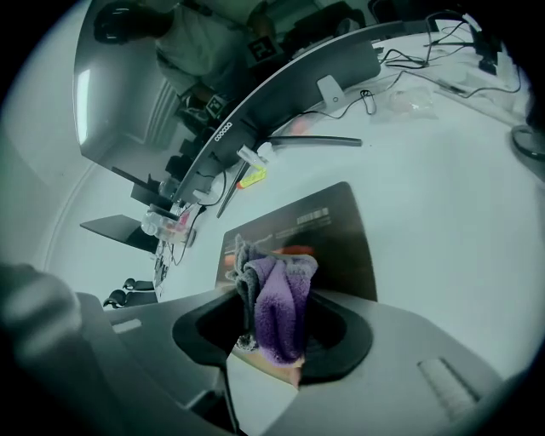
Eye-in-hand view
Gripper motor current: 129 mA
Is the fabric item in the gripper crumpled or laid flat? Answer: crumpled
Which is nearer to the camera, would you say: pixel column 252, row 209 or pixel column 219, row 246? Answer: pixel column 252, row 209
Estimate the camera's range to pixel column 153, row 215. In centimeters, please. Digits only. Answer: 32.6
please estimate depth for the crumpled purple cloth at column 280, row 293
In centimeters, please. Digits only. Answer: 7.5
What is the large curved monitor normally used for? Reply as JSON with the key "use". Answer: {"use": "displaying images from a computer"}
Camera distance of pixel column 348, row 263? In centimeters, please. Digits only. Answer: 9.5
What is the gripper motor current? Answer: 129 mA
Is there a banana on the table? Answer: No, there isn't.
